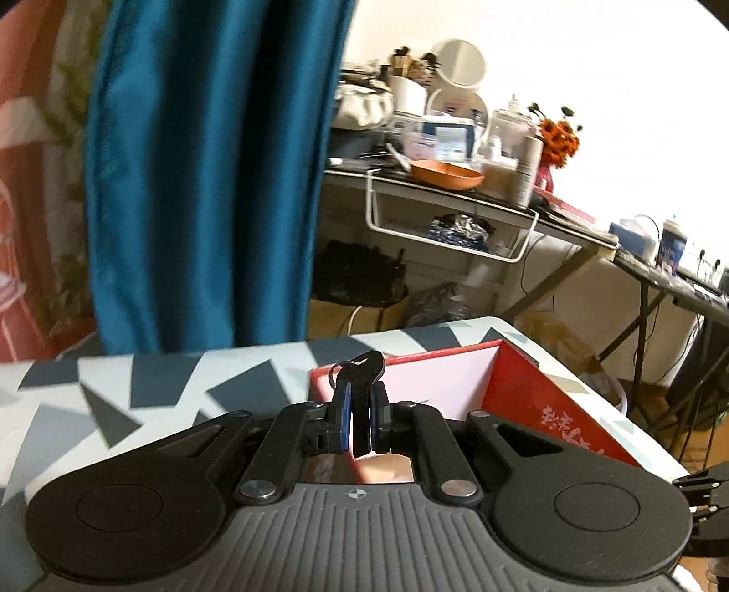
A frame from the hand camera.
Straight-line distance, point (325, 121) to point (312, 439) in millimeters? Roughly is fine. -> Approximately 599 millimetres.
What's the depth to point (372, 127) in millimeters? Roughly is fine. -> Approximately 660 millimetres.
Between point (312, 439) and point (146, 367), which is nearer the lens? -> Point (312, 439).
I want to know how far point (407, 194) is from point (372, 127). Use millimeters. Roughly is fine. -> Approximately 172 millimetres.
Measure how far point (98, 326) and point (146, 367) are from each other. Use millimeters. Roughly is fine. -> Approximately 91 millimetres.
Quick one: depth of point (480, 43) in millimeters? Roughly is fine. -> Approximately 806 millimetres.
